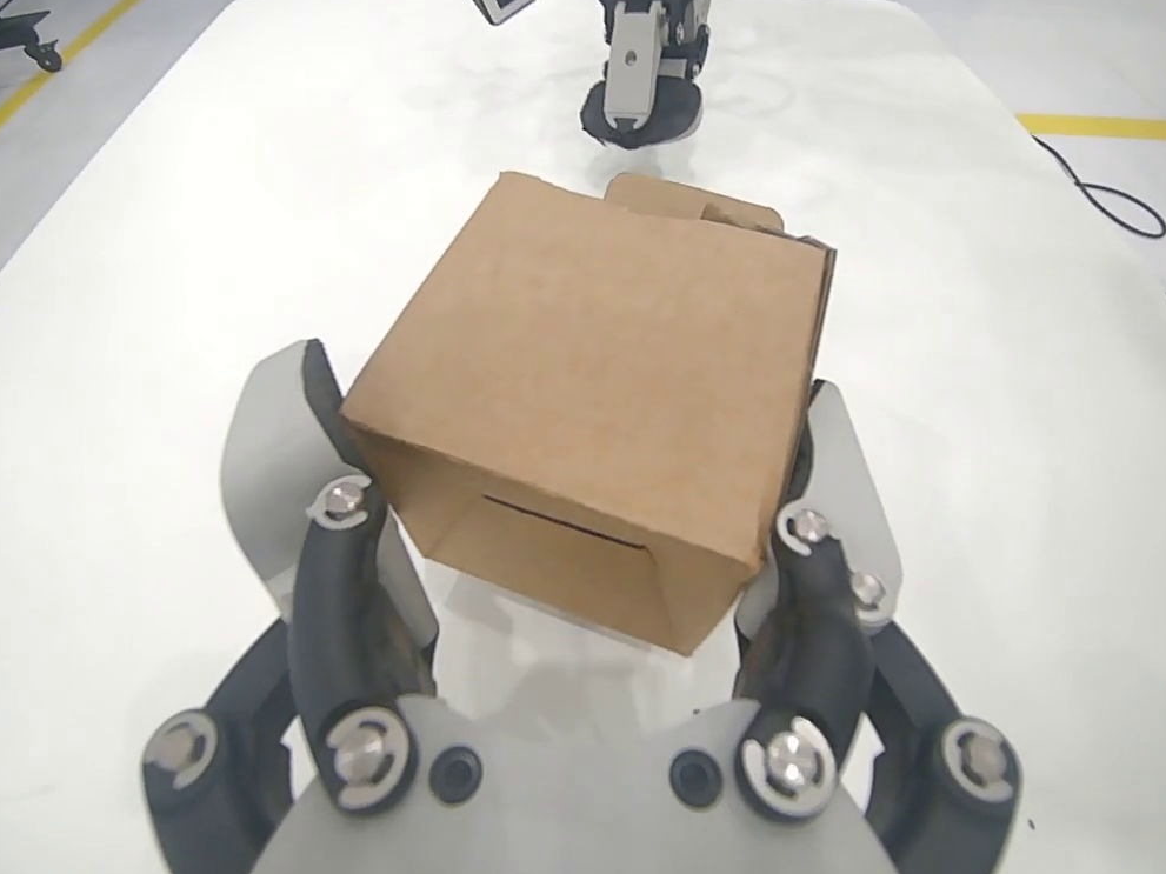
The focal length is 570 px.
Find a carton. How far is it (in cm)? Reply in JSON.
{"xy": [588, 382], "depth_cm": 10.3}
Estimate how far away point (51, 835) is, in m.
0.14
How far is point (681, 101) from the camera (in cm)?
28.6
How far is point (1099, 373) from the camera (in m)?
0.24
